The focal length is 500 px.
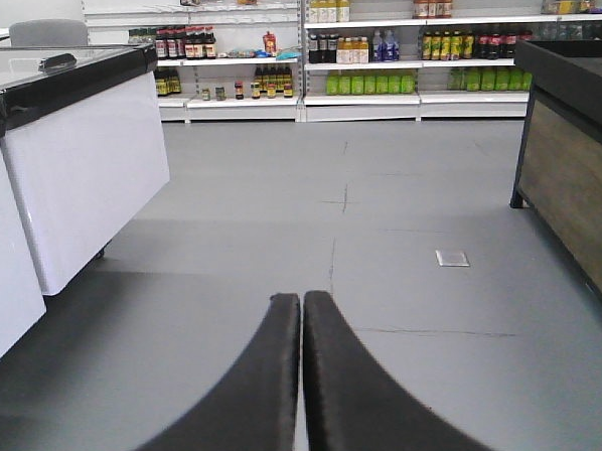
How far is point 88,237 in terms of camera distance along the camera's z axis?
139.7 cm

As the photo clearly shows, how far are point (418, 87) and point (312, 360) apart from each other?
4.187m

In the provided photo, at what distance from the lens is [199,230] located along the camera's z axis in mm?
2285

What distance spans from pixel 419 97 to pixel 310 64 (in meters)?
0.881

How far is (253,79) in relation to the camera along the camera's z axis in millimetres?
4149

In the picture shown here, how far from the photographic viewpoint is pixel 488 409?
51.96 inches

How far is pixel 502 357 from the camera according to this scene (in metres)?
1.485

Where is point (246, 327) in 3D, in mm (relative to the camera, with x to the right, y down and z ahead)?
(-180, 334, 1639)

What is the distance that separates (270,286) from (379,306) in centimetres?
40.6

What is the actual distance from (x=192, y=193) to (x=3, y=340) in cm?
166.8

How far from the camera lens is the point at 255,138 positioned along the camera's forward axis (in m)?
3.544

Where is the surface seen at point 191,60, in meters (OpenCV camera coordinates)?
(-0.857, -1.294, 3.852)

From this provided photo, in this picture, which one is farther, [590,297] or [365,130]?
[365,130]

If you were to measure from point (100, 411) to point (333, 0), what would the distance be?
3.196 meters

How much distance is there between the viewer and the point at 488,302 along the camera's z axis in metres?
1.722

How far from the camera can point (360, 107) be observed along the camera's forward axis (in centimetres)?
381.4

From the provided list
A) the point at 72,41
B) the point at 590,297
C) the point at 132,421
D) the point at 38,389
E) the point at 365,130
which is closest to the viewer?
the point at 132,421

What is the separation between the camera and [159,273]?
6.429 feet

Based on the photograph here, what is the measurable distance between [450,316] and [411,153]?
65.68 inches

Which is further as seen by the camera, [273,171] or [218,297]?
[273,171]

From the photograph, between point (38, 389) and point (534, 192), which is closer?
point (38, 389)

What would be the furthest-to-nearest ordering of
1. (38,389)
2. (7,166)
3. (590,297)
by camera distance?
(590,297)
(38,389)
(7,166)

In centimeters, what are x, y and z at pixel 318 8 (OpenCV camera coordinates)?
(12.9, -160.3, 361.5)
